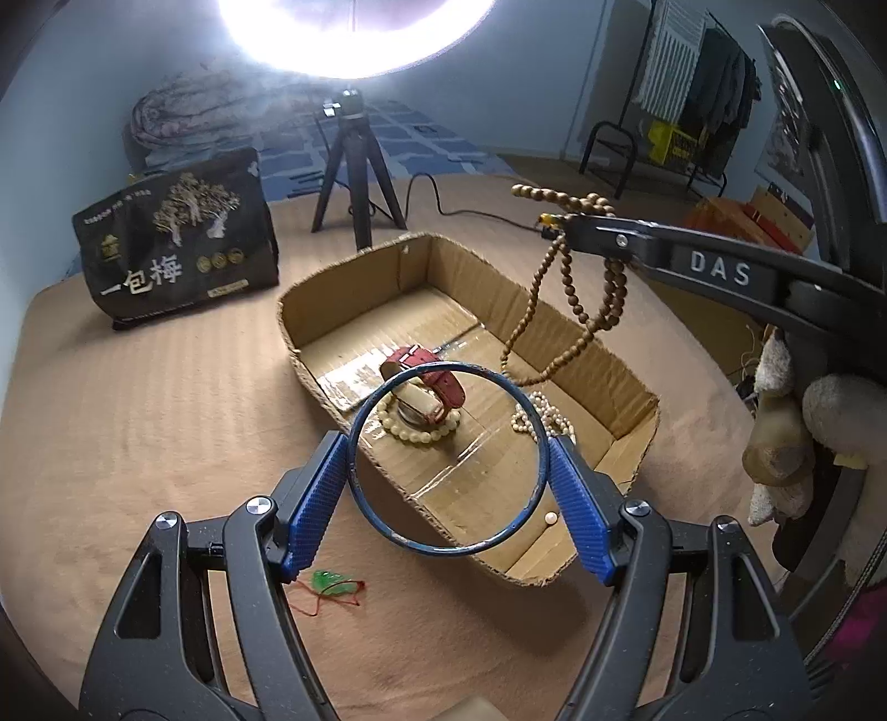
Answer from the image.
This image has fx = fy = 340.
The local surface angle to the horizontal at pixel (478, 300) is 80°.
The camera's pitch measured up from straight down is 39°.
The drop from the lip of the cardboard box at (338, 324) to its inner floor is 6 cm.
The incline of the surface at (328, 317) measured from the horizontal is 81°.
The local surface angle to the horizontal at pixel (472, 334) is 7°.
